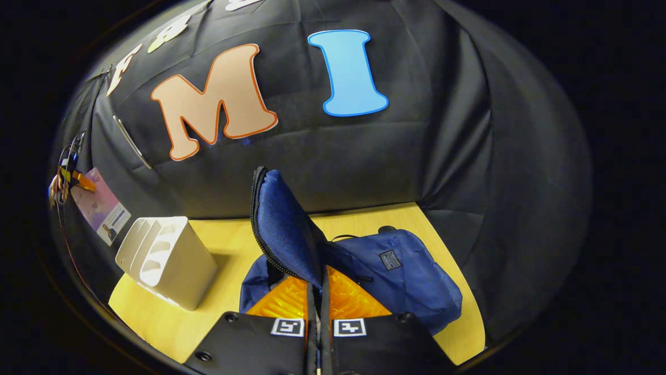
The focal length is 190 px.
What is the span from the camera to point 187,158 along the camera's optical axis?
426 mm

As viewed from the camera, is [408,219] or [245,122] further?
[408,219]

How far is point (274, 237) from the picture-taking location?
0.107 metres

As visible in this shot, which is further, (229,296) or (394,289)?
(229,296)

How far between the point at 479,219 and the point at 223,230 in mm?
902

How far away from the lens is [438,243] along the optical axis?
0.399 meters

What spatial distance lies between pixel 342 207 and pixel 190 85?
621 millimetres

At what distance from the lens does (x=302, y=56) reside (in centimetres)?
32.0

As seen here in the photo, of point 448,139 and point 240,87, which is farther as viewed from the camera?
point 448,139

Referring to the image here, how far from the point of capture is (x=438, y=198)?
0.542m

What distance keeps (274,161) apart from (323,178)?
141mm

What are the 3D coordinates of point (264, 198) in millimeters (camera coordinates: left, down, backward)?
(45, 8, -113)

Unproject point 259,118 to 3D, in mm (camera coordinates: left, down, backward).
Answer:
(176, -192, -392)

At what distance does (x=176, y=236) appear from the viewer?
0.273 m

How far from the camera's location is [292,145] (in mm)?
441

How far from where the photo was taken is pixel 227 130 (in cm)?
39.6

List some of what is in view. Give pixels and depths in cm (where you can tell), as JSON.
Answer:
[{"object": "blue cloth schoolbag", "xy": [282, 227], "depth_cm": 11.2}, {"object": "white plastic bookshelf", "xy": [165, 261]}]

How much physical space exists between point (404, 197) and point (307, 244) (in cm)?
50.0
